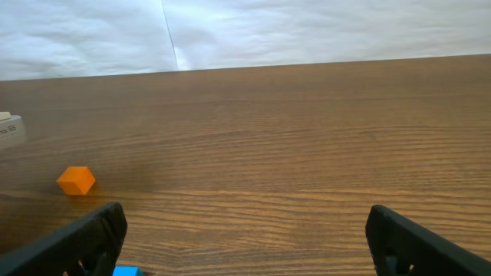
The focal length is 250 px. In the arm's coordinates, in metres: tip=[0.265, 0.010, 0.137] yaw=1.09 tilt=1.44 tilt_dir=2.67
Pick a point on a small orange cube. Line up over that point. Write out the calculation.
Small orange cube: pixel (75, 180)
Going straight down, the gripper lands: below the picture
Gap right in the picture: about -0.223 m
Gap up in the picture: about 0.155 m
Picture right, in the arm's axes = (cos(yaw), sin(yaw)) = (cos(1.09), sin(1.09)) = (0.462, 0.887)
Picture up, in the arm's axes = (-sin(yaw), cos(yaw)) = (-0.887, 0.462)
Move = gap right * picture right + gap up * picture up = -0.223 * (0.462, 0.887) + 0.155 * (-0.887, 0.462) = (-0.241, -0.126) m
New position = tip + move = (0.265, 0.010) + (-0.241, -0.126) = (0.024, -0.116) m
Distance to move = sqrt((-0.241)^2 + (-0.126)^2) = 0.272 m
Lined up before the move (within 0.02 m)? 0.272 >= 0.02, so no
